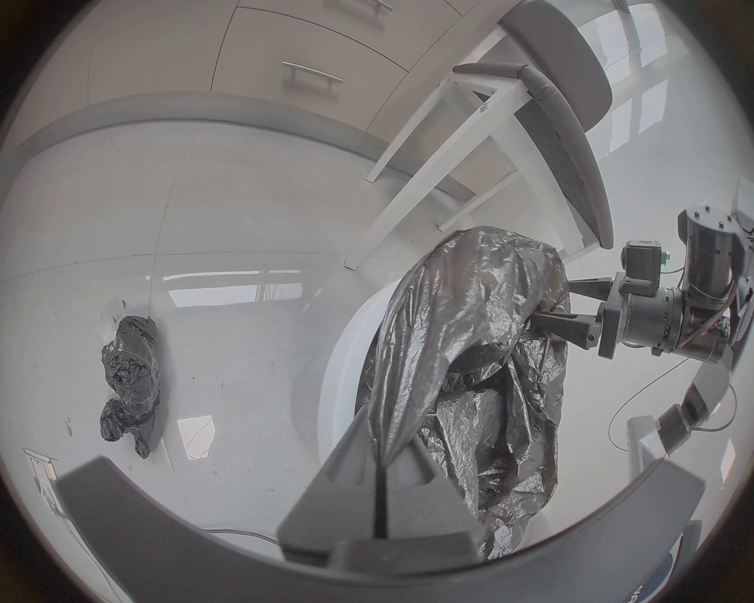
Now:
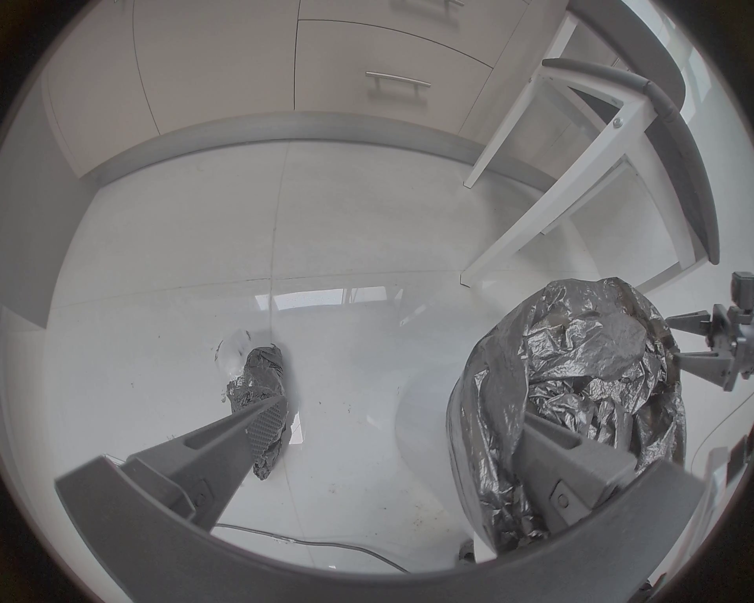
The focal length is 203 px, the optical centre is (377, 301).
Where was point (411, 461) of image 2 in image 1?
[293, 439]
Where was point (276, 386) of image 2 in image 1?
[146, 355]
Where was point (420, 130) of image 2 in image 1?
[331, 124]
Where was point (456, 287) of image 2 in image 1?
[340, 269]
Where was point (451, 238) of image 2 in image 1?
[341, 225]
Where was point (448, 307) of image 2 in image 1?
[329, 287]
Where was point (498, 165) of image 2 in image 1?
[406, 166]
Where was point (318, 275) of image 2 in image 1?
[200, 252]
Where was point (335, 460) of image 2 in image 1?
[213, 439]
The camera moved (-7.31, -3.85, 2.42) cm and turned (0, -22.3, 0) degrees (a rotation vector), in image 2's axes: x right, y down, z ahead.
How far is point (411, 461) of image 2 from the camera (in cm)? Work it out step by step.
Same point in image 1: (293, 439)
Lens distortion: too large to triangulate
Depth ≈ 26.3 cm
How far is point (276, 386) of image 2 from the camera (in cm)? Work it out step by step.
Same point in image 1: (146, 355)
Lens distortion: too large to triangulate
Depth ≈ 22.0 cm
